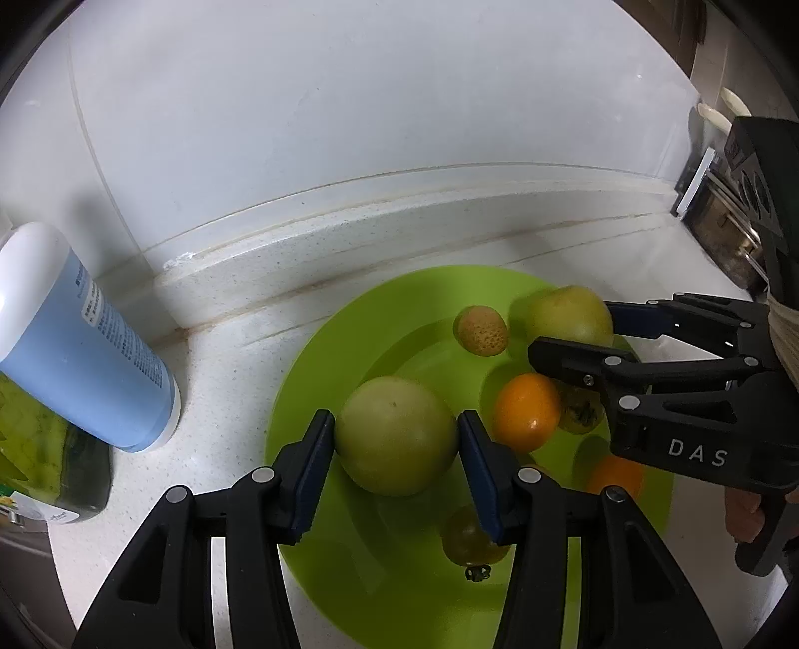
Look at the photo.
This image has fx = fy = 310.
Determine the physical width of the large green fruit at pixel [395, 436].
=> about 4.2 centimetres
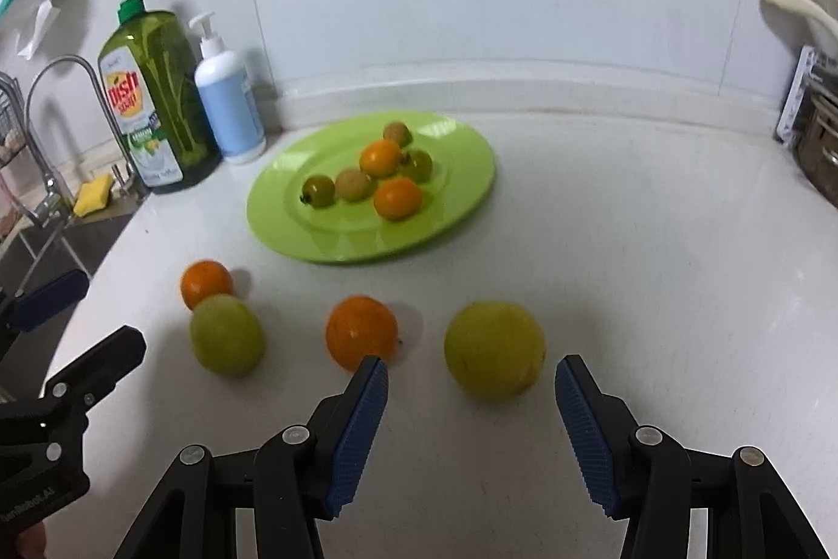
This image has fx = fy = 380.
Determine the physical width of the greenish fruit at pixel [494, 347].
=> about 4.7 centimetres
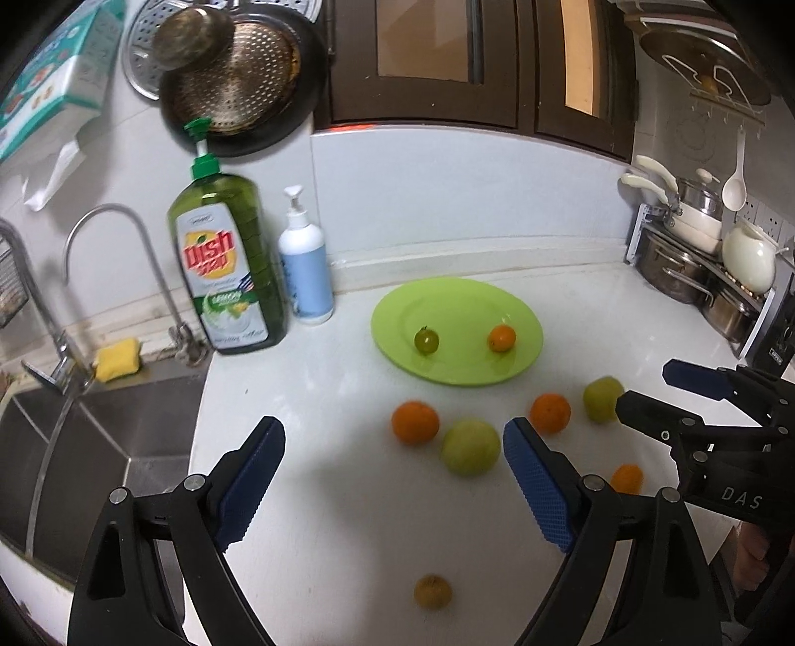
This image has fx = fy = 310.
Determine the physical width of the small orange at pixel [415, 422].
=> about 4.1 centimetres
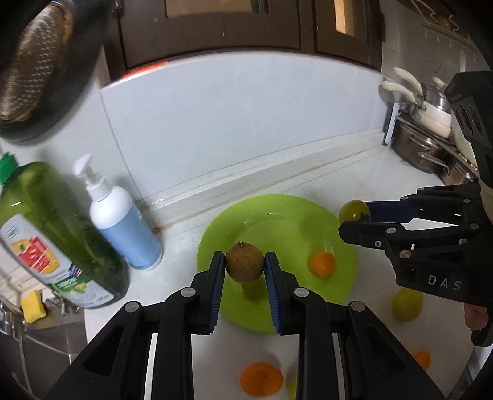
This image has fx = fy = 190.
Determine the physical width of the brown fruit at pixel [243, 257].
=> about 2.3 centimetres
